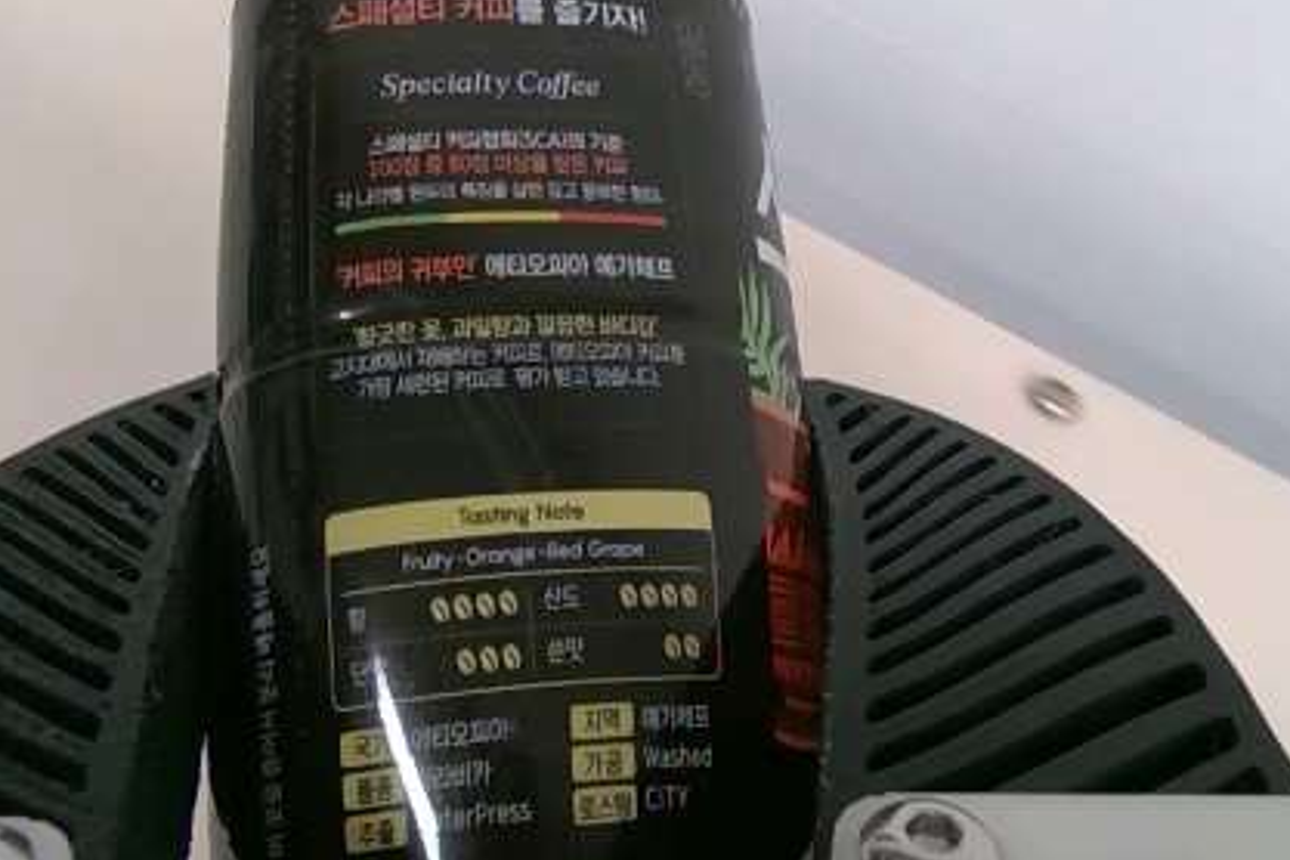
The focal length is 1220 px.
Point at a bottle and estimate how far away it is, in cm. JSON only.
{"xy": [511, 759], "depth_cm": 8.9}
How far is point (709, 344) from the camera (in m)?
0.104
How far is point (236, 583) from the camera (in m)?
0.100
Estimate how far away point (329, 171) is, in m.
0.103
